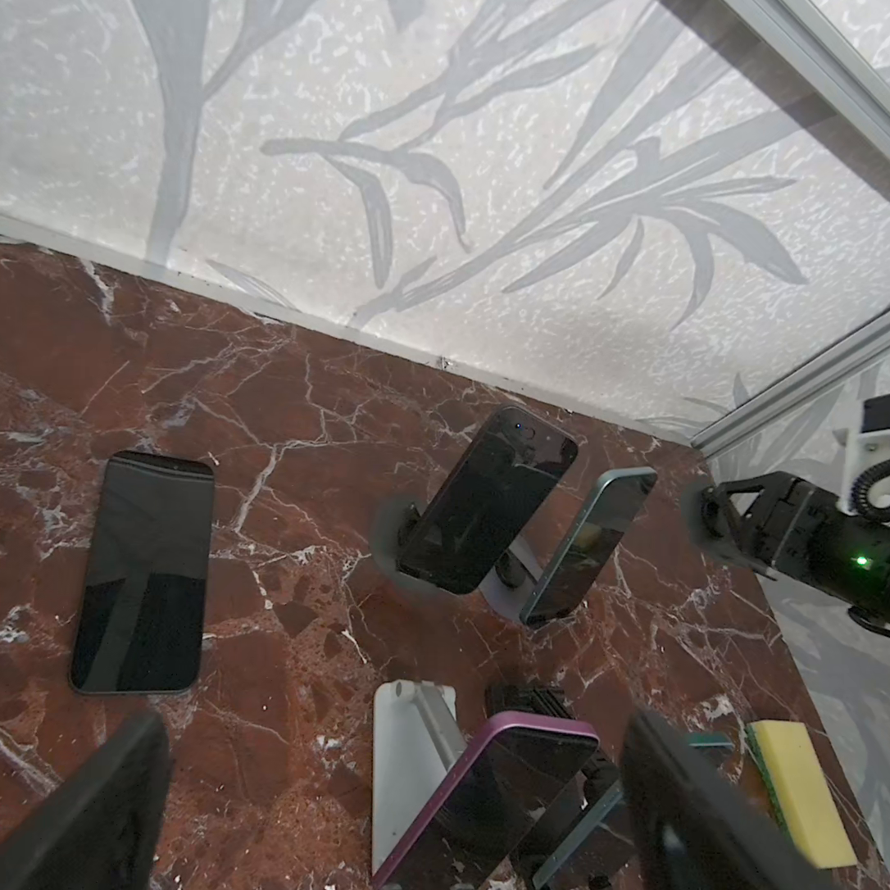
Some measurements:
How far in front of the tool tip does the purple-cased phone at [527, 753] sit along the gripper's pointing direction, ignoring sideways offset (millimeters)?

118

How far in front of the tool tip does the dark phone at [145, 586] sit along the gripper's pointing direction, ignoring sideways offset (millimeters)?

210

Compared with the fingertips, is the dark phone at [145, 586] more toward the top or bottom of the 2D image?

top

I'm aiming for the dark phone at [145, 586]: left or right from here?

left

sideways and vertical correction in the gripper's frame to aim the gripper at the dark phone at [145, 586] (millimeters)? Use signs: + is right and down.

[-155, 151]

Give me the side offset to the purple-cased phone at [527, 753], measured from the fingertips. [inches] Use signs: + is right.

2.7

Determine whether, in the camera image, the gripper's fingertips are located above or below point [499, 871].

above

